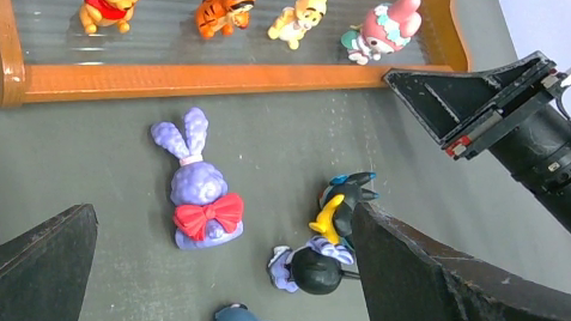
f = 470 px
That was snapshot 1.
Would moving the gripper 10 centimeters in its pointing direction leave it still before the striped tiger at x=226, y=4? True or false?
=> true
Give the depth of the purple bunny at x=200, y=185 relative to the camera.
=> 29.0 centimeters
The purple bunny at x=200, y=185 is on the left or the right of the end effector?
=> left
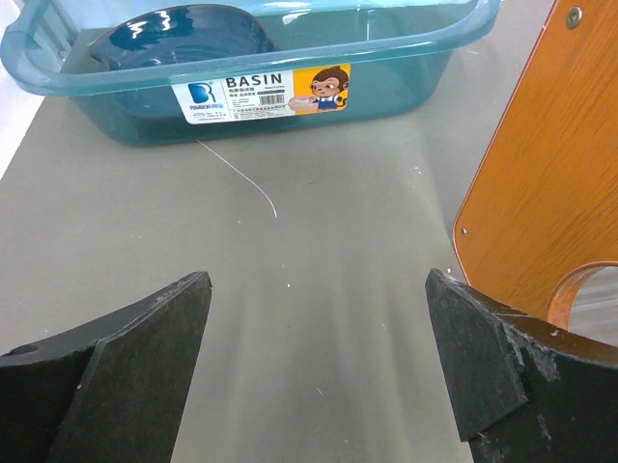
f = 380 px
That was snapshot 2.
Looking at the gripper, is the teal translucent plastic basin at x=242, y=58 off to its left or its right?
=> left
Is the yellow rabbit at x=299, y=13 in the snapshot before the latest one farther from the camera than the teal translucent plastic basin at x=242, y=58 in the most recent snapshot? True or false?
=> true
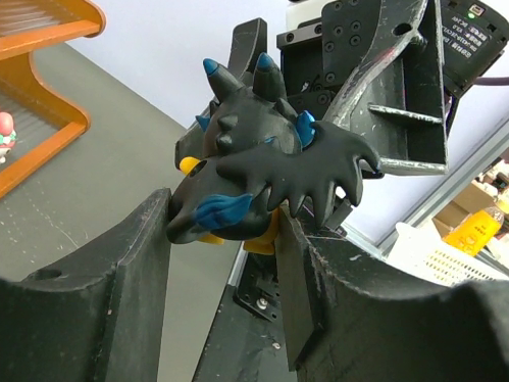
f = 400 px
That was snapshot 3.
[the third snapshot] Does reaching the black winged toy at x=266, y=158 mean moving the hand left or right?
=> right
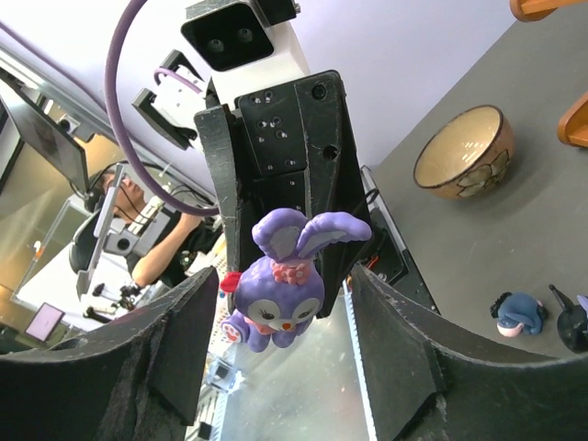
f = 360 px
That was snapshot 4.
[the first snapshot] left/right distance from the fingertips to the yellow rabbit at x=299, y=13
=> right: 5.8 centimeters
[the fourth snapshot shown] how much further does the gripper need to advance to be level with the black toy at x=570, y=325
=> 2.3 centimeters
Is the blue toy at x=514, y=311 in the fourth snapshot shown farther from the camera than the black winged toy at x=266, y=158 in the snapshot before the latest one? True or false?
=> true
